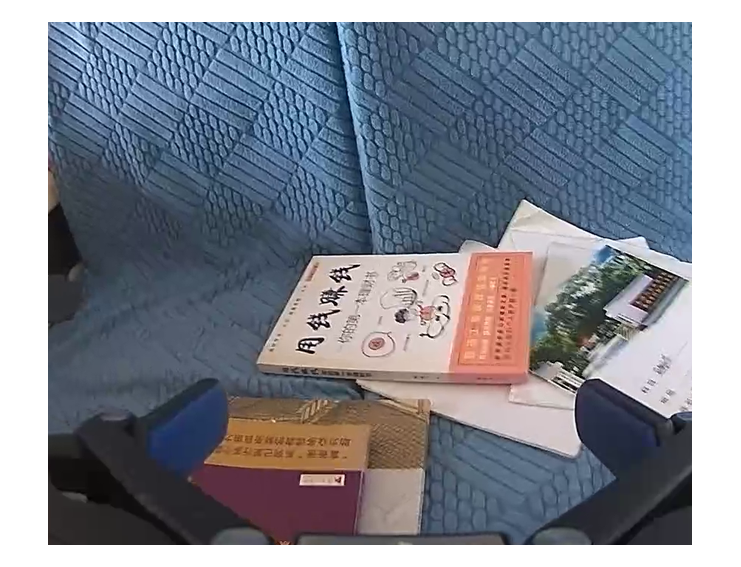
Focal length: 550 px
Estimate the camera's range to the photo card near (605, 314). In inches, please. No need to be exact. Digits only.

15

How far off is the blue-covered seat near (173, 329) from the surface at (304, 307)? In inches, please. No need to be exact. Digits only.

5

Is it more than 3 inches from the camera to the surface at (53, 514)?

No.

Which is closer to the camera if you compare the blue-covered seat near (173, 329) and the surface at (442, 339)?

surface at (442, 339)

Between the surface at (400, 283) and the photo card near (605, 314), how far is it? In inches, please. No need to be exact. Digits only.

7

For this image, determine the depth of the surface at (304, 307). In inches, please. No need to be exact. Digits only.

18

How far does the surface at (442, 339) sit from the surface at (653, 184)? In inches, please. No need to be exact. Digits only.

10

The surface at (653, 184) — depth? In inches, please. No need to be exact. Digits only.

18

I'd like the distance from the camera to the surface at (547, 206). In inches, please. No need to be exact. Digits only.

19

